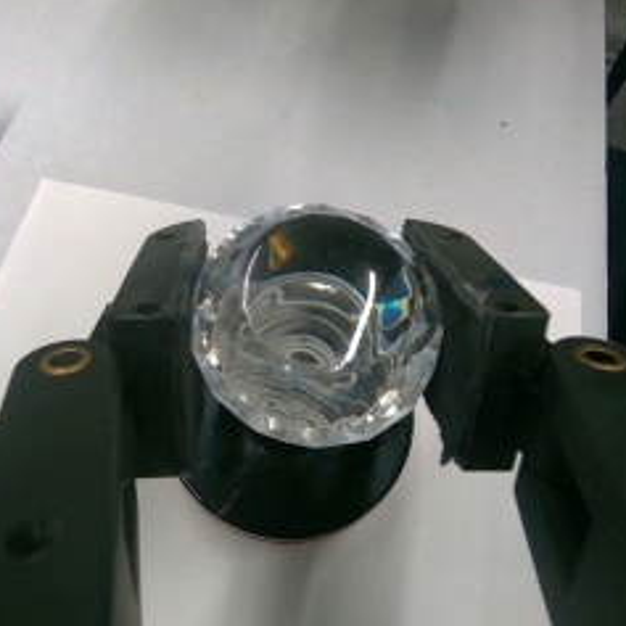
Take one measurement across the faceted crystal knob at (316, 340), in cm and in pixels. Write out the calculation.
Real size ≈ 3.9 cm
Edges: (316, 207), (316, 445)
Apparent size = 445 - 207 = 238 px
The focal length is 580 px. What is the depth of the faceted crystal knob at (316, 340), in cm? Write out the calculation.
Distance = focal length · real size / apparent size = 580 · 3.9 / 238 = 9.5 cm
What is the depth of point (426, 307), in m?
0.09
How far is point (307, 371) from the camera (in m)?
0.09
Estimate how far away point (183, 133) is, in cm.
16.8
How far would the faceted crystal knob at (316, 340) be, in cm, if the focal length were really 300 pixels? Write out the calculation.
Distance = focal length · real size / apparent size = 300 · 3.9 / 238 = 4.9 cm
